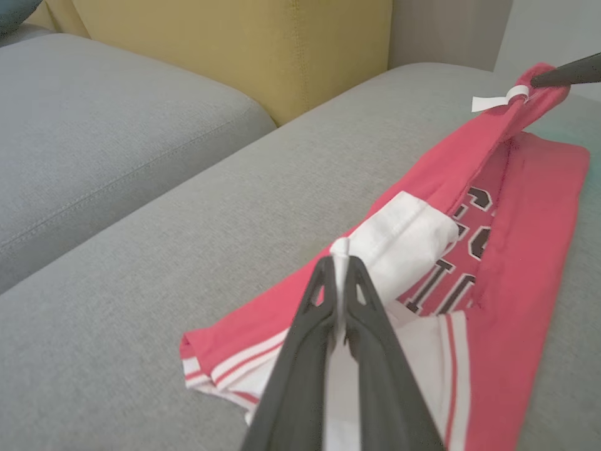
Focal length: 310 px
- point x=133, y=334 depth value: 0.234 meters
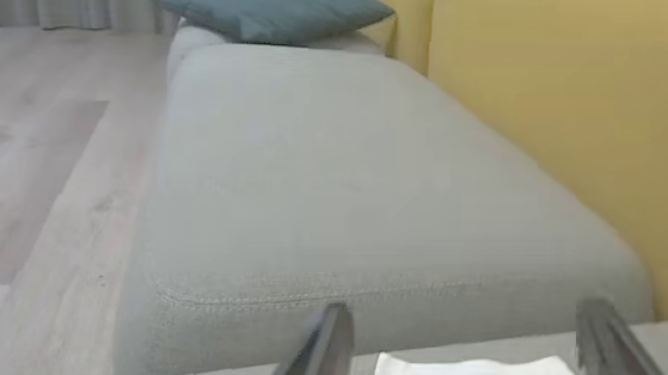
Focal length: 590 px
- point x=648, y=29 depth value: 0.706 meters
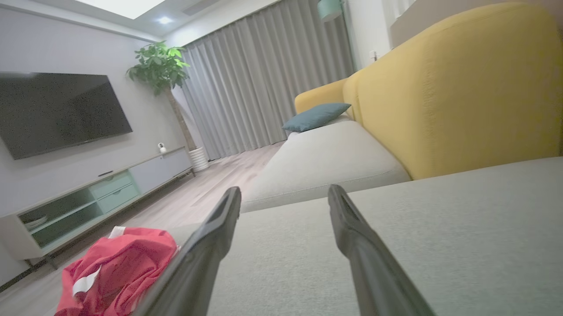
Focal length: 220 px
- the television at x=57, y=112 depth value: 1.963 meters
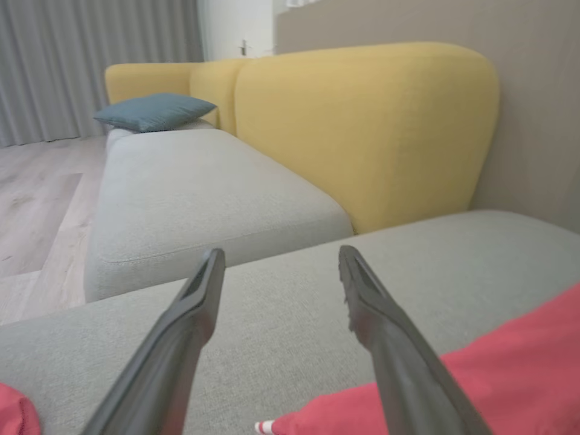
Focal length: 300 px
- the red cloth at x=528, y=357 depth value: 0.245 meters
